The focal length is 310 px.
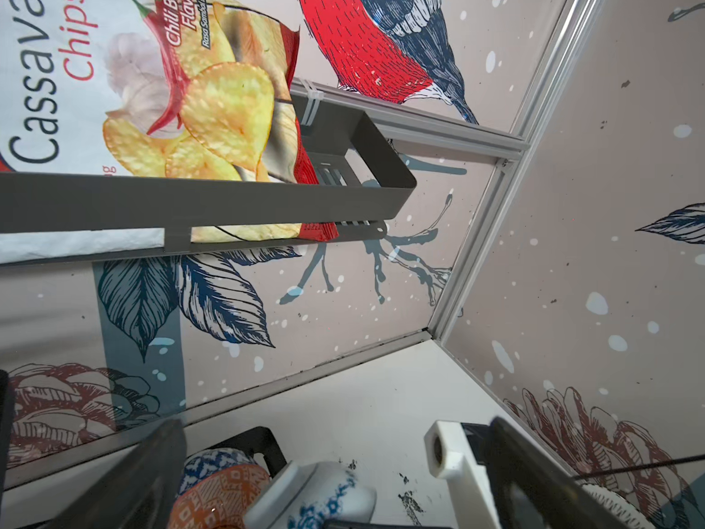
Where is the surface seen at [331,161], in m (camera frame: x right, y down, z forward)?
(-0.026, -0.112, 0.351)

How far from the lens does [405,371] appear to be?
0.623 m

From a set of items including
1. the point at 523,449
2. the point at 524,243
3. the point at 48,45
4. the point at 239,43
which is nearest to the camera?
the point at 523,449

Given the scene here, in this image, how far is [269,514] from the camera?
20.1 cm

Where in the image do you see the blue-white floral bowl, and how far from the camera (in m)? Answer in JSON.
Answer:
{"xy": [313, 490], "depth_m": 0.207}

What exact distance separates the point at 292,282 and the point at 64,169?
348 mm

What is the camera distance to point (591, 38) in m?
0.505

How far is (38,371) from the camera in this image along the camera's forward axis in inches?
12.69

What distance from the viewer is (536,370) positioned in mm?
629

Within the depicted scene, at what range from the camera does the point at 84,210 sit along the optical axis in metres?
0.147

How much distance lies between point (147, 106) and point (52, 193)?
0.075 metres

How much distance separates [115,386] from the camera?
15.08 inches

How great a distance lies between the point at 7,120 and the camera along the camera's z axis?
0.137 metres

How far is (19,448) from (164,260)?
0.270 meters

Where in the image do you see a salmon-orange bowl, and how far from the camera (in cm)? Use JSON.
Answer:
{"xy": [218, 495], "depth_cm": 34.2}

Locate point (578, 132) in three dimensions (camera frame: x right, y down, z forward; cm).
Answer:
(37.2, -20.5, 53.1)

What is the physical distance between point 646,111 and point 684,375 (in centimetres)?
35.4

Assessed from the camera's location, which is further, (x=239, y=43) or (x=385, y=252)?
(x=385, y=252)

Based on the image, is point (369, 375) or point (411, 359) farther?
point (411, 359)
